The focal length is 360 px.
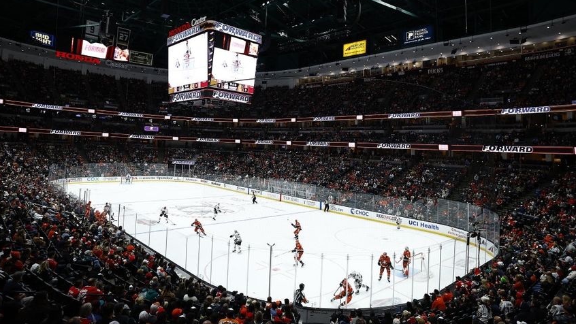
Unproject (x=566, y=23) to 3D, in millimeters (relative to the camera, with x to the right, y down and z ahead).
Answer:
(21111, -10504, 27892)

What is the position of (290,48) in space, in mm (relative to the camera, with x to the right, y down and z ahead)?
(261, -14474, 46283)

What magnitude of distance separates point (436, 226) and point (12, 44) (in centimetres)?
5455

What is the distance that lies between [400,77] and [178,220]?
31.8 m

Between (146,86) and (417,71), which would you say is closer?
(417,71)

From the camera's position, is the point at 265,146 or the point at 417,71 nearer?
the point at 417,71

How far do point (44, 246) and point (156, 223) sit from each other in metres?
11.5

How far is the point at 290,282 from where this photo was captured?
556 inches

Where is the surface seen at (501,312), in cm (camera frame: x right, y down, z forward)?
(511, 361, 869)

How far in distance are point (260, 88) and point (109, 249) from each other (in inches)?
1995

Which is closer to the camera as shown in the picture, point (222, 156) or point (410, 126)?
point (410, 126)

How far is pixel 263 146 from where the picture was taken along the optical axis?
55.9 m

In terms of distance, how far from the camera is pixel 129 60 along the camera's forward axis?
38.3 m

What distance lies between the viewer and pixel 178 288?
9380 millimetres

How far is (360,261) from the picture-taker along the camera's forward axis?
17.1 m

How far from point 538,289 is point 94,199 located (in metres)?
30.0

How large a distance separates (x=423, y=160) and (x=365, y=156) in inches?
299

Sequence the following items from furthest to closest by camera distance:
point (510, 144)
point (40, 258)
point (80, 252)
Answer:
point (510, 144) > point (80, 252) > point (40, 258)

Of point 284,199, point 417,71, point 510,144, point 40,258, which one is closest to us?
point 40,258

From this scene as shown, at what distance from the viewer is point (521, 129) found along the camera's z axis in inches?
1197

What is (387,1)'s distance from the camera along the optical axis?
106 ft

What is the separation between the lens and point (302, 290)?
11827 mm

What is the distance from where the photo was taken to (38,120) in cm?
4740
